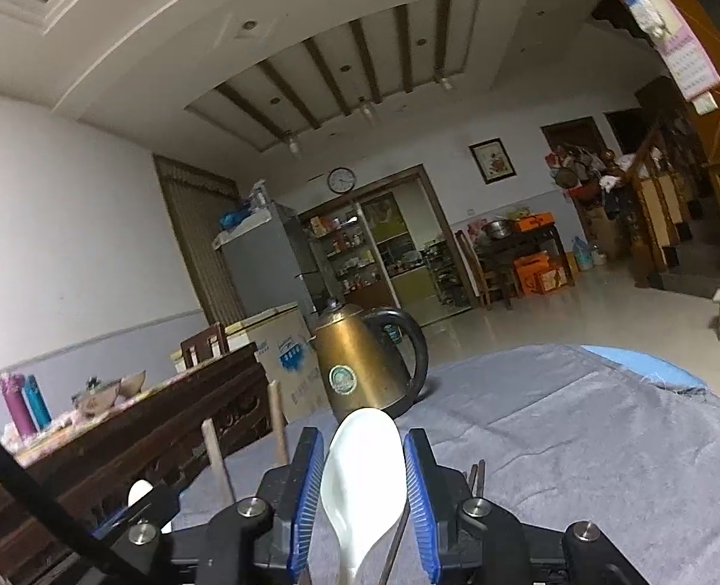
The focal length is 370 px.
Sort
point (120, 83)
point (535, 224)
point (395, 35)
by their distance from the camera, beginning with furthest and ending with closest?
point (535, 224)
point (395, 35)
point (120, 83)

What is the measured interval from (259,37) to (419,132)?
291.6cm

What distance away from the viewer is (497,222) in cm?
377.1

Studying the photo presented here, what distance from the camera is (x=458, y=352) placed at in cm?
286.8

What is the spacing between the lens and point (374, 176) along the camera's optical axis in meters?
4.674

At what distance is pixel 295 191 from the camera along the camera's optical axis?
4823 millimetres

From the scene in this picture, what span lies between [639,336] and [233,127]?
12.215ft

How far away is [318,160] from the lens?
15.465ft

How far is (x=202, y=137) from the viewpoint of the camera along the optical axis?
297.0 centimetres

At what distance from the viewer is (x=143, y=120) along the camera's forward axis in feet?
7.315

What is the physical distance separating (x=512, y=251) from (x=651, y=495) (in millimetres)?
4112

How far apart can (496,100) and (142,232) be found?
4.501 meters

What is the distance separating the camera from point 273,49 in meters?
2.202

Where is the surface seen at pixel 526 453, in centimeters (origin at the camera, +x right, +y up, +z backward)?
(18.2, -16.9, -33.8)

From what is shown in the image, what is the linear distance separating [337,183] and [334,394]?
445.3 cm

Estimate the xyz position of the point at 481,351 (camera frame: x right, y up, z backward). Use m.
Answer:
(0.930, -0.434, -2.675)

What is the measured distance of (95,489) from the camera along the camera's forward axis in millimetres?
409

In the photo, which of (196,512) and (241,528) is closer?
(241,528)

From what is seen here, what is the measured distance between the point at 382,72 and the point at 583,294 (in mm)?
2925

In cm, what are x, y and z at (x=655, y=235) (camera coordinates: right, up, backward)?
(237.9, 56.6, -223.4)

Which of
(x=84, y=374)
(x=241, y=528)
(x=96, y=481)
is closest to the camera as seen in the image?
(x=241, y=528)

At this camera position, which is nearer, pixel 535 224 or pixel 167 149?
pixel 167 149

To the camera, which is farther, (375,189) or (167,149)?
(375,189)
